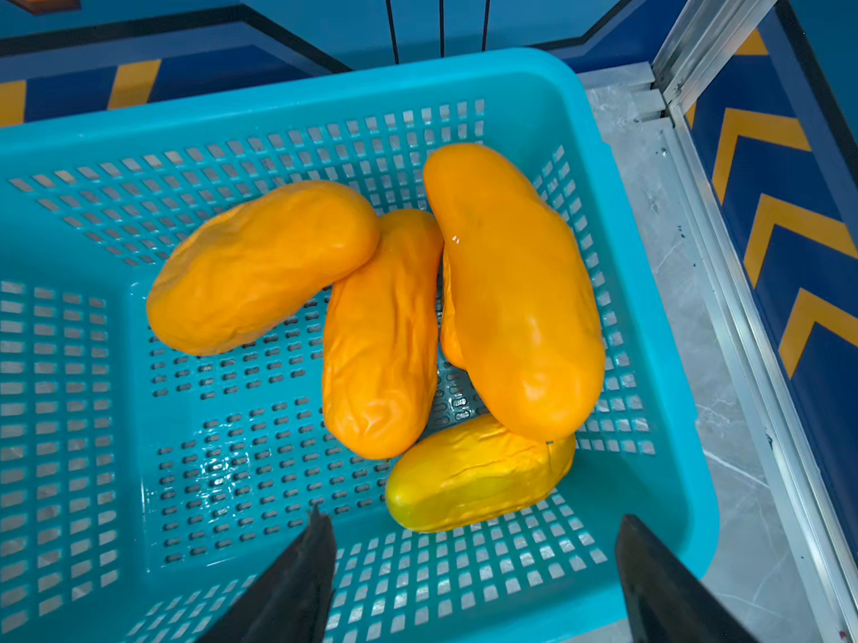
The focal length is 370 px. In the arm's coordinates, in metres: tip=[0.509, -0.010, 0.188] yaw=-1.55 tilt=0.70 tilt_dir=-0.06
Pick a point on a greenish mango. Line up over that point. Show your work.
Greenish mango: at (479, 477)
Spot straight below the gripper: (464, 474)
Error right in the picture ≈ 0.009 m
Error up in the picture ≈ -0.002 m
Picture right, in the arm's axes = (cos(yaw), sin(yaw)) = (cos(-1.55), sin(-1.55)) = (0.021, -1.000)
Picture up, in the arm's axes = (-sin(yaw), cos(yaw)) = (1.000, 0.021)
Move = error right × picture right + error up × picture up = 0.009 × (0.021, -1.000) + (-0.002) × (1.000, 0.021) = (-0.002, -0.009) m
Target = tip + move = (0.509, -0.010) + (-0.002, -0.009) = (0.507, -0.019) m
Distance to move = √((-0.002)² + (-0.009)²) = 0.009 m
Lined up to begin with (within 0.02 m)? 0.009 < 0.02, so yes
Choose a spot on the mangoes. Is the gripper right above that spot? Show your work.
Mangoes: at (382, 333)
Spot straight below the gripper: (464, 474)
Error right in the picture ≈ -0.048 m
Error up in the picture ≈ 0.071 m
Picture right, in the arm's axes = (cos(yaw), sin(yaw)) = (cos(-1.55), sin(-1.55)) = (0.021, -1.000)
Picture up, in the arm's axes = (-sin(yaw), cos(yaw)) = (1.000, 0.021)
Move = error right × picture right + error up × picture up = -0.048 × (0.021, -1.000) + 0.071 × (1.000, 0.021) = (0.070, 0.049) m
Target = tip + move = (0.509, -0.010) + (0.070, 0.049) = (0.579, 0.039) m
Distance to move = √(0.070² + 0.049²) = 0.085 m
Lined up (within 0.02 m)? 0.085 ≥ 0.02, so no
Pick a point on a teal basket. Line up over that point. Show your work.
Teal basket: at (61, 322)
Spot straight below the gripper: (464, 474)
Error right in the picture ≈ -0.238 m
Error up in the picture ≈ 0.078 m
Picture right, in the arm's axes = (cos(yaw), sin(yaw)) = (cos(-1.55), sin(-1.55)) = (0.021, -1.000)
Picture up, in the arm's axes = (-sin(yaw), cos(yaw)) = (1.000, 0.021)
Move = error right × picture right + error up × picture up = -0.238 × (0.021, -1.000) + 0.078 × (1.000, 0.021) = (0.073, 0.240) m
Target = tip + move = (0.509, -0.010) + (0.073, 0.240) = (0.582, 0.230) m
Distance to move = √(0.073² + 0.240²) = 0.251 m
Lined up to begin with (within 0.02 m)? 0.251 ≥ 0.02, so no
